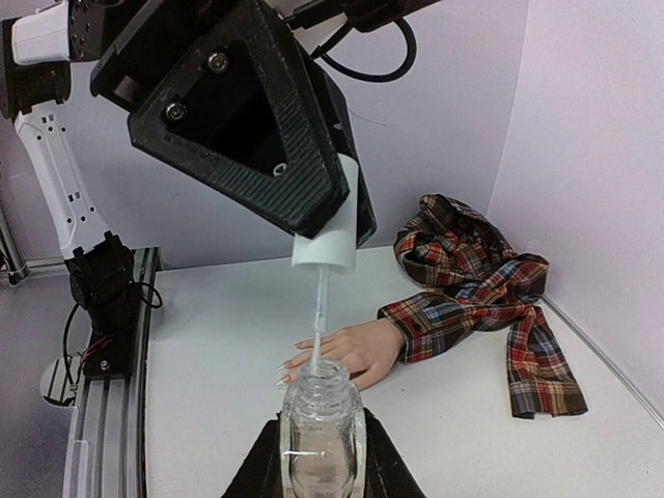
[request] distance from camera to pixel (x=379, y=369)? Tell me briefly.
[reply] The camera sees pixel (x=379, y=369) at a depth of 441 mm.
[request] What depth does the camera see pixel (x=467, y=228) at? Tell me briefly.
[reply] The estimated depth of pixel (x=467, y=228) from the camera is 697 mm.
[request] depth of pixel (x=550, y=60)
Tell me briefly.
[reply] The distance from the camera to pixel (x=550, y=60) is 559 mm.
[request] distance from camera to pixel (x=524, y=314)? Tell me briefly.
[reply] Looking through the camera, pixel (x=524, y=314) is about 533 mm away.
